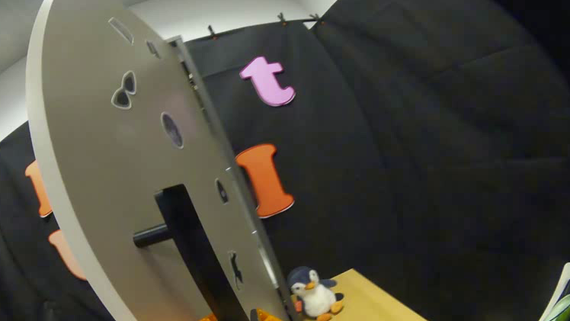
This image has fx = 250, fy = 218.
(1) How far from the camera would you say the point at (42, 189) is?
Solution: Approx. 697 mm
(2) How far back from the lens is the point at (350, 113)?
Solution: Approx. 1004 mm
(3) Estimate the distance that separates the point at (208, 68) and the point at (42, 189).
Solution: Approx. 951 mm
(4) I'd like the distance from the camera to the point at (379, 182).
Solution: Approx. 976 mm
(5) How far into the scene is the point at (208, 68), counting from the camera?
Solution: Approx. 960 mm
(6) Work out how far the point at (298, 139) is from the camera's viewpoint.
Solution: Approx. 958 mm
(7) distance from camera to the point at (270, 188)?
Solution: Approx. 913 mm
